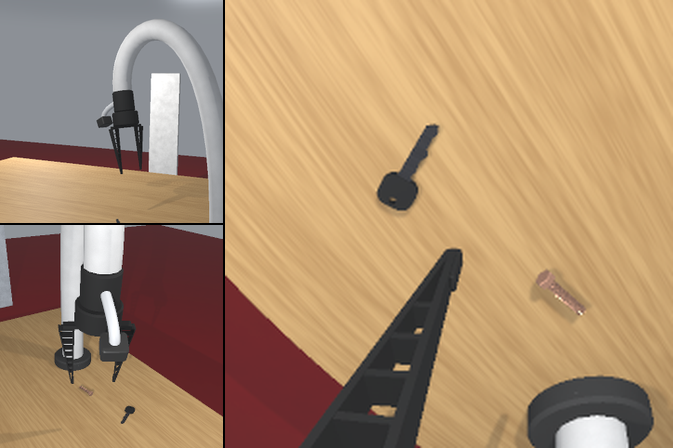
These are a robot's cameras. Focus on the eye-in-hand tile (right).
**Question:** What's the camera's distance to point (274, 393)?
A. 131.3 inches
B. 59.3 inches
C. 88.3 inches
**Answer:** B

**Question:** What distance is there between the bolt at pixel (559, 292) and point (514, 65)?
A. 5.1 inches
B. 2.5 inches
**Answer:** A

**Question:** How much distance separates the camera from the bolt at pixel (559, 292)?
A. 23.3 inches
B. 11.2 inches
C. 2.6 inches
D. 5.4 inches
**Answer:** B

**Question:** Is the key at pixel (403, 178) at less than 5 inches from the camera?
A. Yes
B. No
**Answer:** B

**Question:** Give me the direct distance from point (519, 356) to the key at pixel (403, 178).
A. 5.7 inches
B. 3.6 inches
**Answer:** A

**Question:** Please determine how far apart point (411, 57) and point (667, 337) are.
A. 9.0 inches
B. 4.6 inches
C. 17.6 inches
D. 2.4 inches
**Answer:** A

**Question:** does point (514, 65) sit further than 20 inches away from the lens
A. Yes
B. No
**Answer:** B

**Question:** Between point (667, 188) and point (499, 201), how far is it?
A. 6.2 inches
B. 1.0 inches
C. 1.8 inches
D. 3.3 inches
**Answer:** D

